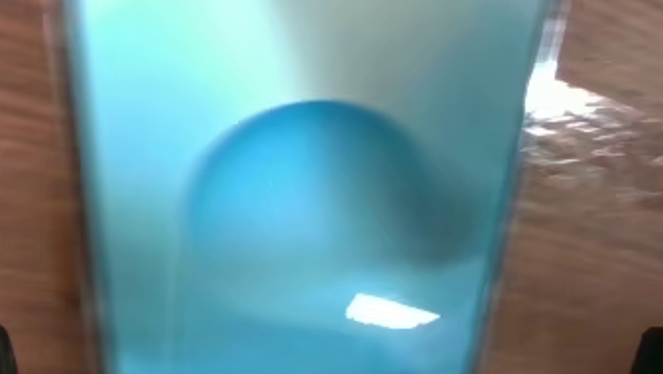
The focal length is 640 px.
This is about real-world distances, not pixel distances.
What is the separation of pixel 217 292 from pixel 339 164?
0.03m

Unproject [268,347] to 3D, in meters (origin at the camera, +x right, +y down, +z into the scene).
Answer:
(-0.011, 0.028, 0.114)

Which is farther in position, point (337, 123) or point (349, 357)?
point (349, 357)

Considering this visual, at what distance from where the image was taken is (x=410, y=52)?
0.09 meters

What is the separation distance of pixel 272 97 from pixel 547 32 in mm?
49

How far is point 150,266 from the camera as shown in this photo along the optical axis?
0.333ft

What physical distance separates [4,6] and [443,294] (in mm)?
84

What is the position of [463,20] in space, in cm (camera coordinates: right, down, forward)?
(1.9, -2.4, 9.1)

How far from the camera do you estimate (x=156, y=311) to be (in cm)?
10.6

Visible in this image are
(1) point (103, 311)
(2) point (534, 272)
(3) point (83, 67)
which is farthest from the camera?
(2) point (534, 272)

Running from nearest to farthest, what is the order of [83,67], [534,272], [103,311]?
[83,67]
[103,311]
[534,272]

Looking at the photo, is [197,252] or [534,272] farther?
[534,272]

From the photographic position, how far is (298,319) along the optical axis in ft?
0.37

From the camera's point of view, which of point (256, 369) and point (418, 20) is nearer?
point (418, 20)

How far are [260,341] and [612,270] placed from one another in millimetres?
77

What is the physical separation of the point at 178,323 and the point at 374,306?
33 millimetres

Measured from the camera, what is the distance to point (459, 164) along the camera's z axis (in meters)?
0.10

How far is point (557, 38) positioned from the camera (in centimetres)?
10.6

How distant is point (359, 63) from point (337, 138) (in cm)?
1.2

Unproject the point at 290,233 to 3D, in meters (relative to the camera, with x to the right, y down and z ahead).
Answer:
(-0.007, 0.007, 0.103)

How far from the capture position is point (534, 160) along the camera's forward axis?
0.12 meters

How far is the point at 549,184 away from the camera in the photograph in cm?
12.2

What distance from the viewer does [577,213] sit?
0.13 m
